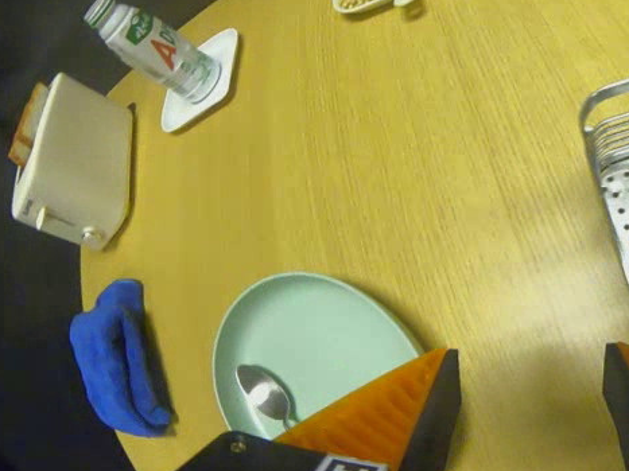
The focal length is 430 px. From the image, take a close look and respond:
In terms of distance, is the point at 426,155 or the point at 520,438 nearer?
the point at 520,438

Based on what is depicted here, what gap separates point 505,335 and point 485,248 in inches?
2.51

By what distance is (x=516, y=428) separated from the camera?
21.3 centimetres

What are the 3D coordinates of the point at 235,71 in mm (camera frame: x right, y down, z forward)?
(-117, -215, 502)

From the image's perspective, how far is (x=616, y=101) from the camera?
214 millimetres

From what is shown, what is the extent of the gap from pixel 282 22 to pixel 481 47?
0.956ft

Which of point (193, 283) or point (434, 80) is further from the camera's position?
point (193, 283)

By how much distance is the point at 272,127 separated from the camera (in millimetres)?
415

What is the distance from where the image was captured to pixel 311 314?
0.31 meters

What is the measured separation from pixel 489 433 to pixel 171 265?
0.36 metres

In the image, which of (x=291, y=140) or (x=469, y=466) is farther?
(x=291, y=140)

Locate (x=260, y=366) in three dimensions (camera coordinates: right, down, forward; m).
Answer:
(-0.054, 0.117, 0.335)

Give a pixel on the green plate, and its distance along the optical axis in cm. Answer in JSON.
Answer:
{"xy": [319, 327], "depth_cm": 30.4}

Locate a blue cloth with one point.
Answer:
(119, 354)

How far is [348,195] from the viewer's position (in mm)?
332

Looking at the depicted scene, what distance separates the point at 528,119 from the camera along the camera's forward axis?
254 millimetres

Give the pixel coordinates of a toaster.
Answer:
[76,163]

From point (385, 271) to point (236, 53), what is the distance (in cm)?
39.2

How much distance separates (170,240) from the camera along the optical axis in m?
0.47

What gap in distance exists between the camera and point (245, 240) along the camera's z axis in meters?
0.39
